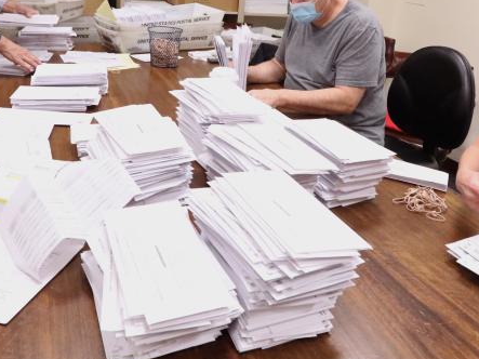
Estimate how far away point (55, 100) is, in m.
1.736
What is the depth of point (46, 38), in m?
2.473
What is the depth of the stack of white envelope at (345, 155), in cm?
126.8
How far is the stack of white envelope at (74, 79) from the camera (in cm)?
190.7
